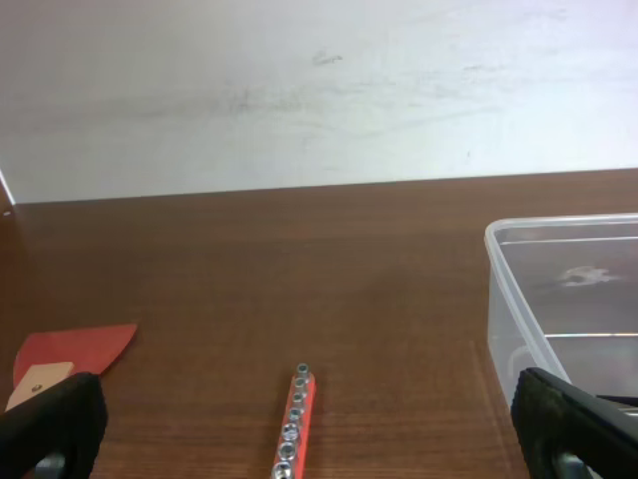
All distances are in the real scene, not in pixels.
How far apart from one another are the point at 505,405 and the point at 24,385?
1.116 feet

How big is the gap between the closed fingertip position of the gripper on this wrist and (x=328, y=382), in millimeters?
230

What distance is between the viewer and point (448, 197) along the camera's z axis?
1.876 feet

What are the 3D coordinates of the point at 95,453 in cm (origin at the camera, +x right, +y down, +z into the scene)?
(-4.8, 4.6, 9.1)

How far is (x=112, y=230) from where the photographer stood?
22.29 inches

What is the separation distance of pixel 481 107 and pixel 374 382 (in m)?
0.420

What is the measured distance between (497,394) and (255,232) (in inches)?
12.97

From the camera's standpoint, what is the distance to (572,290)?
320mm

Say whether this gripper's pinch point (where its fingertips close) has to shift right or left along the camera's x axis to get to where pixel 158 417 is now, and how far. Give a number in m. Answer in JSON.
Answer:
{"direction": "left", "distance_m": 0.109}

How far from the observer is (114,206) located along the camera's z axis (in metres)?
0.639

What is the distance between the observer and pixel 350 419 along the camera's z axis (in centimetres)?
28.4

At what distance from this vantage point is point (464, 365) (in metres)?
0.318

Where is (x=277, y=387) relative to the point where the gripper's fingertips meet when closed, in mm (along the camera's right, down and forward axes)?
(-28, 73, 217)

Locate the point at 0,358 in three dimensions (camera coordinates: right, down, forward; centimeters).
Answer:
(-27.3, 10.2, 36.2)

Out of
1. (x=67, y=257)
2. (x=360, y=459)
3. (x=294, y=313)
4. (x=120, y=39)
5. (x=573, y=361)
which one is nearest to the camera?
(x=360, y=459)

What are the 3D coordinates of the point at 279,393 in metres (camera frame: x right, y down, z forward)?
(-0.028, 0.110, 0.308)

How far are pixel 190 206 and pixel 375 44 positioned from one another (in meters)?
0.331

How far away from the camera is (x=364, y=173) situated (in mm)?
630

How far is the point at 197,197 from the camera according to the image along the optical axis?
0.644 meters

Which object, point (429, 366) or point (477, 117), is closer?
point (429, 366)

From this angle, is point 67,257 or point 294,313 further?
point 67,257

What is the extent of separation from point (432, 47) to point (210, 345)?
44.1cm

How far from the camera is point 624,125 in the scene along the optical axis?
0.571 meters

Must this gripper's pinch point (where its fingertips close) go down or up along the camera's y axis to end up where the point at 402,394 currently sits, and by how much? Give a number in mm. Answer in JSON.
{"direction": "down", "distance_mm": 73}

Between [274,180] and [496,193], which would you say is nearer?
[496,193]

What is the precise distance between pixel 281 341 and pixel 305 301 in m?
0.054

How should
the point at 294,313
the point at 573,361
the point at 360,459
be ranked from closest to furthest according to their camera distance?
1. the point at 360,459
2. the point at 573,361
3. the point at 294,313
